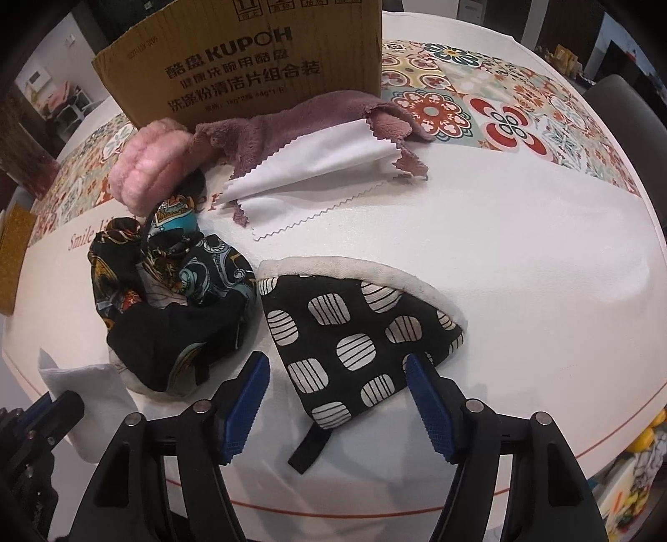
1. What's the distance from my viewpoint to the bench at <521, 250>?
about 0.147 metres
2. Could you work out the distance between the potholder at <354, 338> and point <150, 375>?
about 0.110 metres
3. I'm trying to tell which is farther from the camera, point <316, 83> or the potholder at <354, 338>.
point <316, 83>
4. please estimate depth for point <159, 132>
about 0.142 metres
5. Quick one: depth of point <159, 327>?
about 0.111 metres
